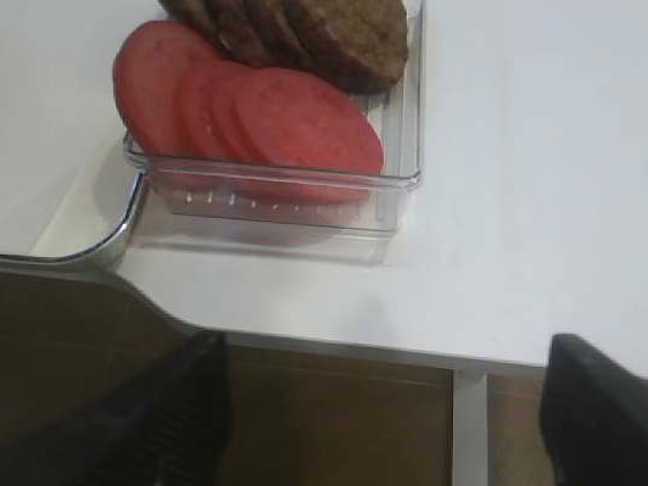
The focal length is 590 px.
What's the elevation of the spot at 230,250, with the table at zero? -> 0.000 metres
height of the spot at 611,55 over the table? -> 0.000 metres
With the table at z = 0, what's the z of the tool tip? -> 0.142 metres
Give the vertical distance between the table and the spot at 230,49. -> 0.039 metres
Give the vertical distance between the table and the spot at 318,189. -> 0.036 metres
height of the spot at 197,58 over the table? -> 0.043 metres
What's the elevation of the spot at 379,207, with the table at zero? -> 0.015 metres
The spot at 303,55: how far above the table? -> 0.038 metres
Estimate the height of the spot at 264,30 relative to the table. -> 0.046 metres
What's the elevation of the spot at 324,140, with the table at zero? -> 0.032 metres
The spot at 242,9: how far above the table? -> 0.051 metres
